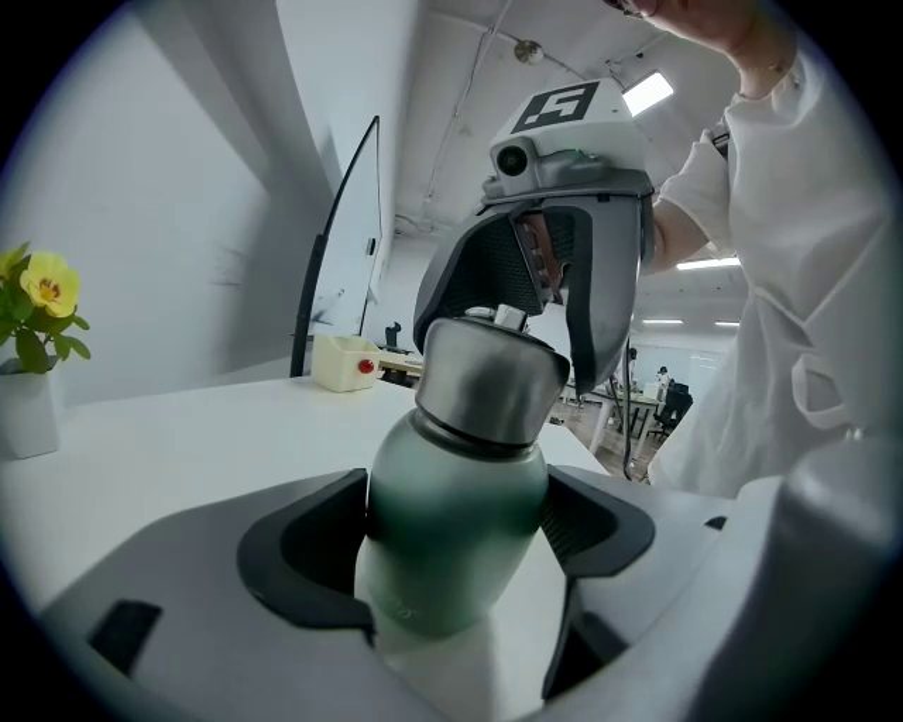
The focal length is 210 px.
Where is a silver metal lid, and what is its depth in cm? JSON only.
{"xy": [490, 384], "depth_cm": 6.9}
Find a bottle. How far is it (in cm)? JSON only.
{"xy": [459, 477], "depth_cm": 6.9}
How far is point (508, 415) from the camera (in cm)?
7.1
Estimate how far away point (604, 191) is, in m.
0.072
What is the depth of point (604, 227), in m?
0.067
